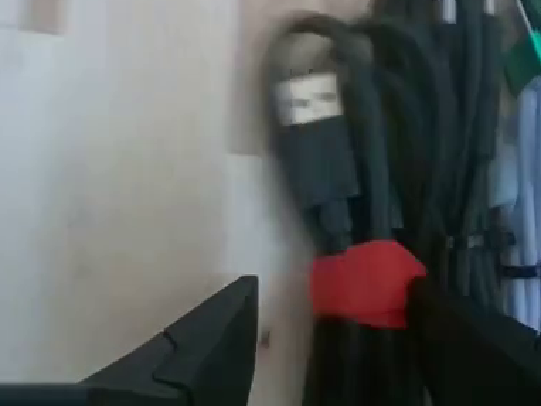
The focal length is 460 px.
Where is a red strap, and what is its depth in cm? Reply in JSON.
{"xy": [361, 279], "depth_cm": 10.0}
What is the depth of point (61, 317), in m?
0.110
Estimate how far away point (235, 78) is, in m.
0.125
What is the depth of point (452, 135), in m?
0.115
